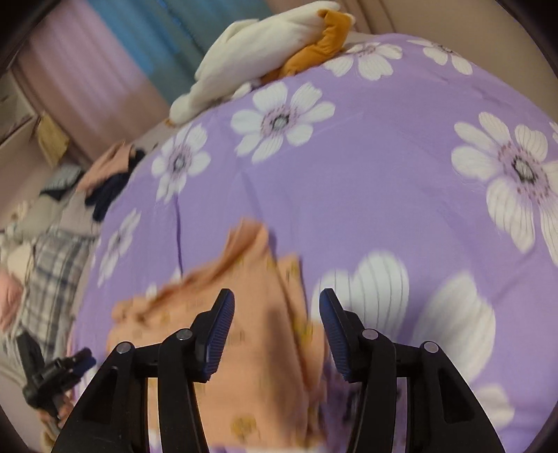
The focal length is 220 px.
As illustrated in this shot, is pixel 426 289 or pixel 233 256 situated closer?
pixel 426 289

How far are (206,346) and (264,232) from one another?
173mm

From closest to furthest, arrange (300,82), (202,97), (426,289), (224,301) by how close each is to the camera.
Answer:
(224,301) → (426,289) → (300,82) → (202,97)

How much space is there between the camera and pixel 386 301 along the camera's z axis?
6.14 inches

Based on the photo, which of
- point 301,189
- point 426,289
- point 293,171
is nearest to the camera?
point 426,289

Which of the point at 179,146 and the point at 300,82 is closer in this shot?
the point at 300,82

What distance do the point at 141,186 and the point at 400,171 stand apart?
27.80 inches

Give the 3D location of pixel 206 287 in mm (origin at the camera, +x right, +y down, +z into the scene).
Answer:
(-80, 52, 226)

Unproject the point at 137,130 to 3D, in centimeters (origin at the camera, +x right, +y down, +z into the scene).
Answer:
(-96.0, -74.9, 110.7)

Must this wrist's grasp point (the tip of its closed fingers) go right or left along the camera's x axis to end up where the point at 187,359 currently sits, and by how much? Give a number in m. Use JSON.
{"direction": "left", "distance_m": 0.035}

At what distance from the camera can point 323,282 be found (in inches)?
7.57

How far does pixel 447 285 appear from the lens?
13.4 cm

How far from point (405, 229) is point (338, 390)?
15.2 centimetres

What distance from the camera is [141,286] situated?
1.109ft

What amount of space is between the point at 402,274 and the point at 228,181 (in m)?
0.324

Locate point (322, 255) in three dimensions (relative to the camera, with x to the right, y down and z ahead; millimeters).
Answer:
(43, 15, 209)

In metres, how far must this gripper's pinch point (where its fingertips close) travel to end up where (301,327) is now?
0.049

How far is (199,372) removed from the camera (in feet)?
0.206

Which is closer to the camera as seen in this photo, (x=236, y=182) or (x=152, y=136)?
(x=236, y=182)

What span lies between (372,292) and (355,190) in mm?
123

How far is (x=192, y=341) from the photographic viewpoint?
0.072 meters

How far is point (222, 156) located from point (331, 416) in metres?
0.500

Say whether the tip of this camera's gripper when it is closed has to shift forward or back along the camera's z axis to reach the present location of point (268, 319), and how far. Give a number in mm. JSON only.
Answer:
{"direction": "forward", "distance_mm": 41}

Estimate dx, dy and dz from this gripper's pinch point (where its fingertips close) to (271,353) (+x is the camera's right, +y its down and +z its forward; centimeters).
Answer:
(-0.6, 4.9, 1.8)

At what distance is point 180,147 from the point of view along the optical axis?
0.525 meters

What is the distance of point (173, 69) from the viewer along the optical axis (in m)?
0.852

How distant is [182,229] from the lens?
1.196 ft
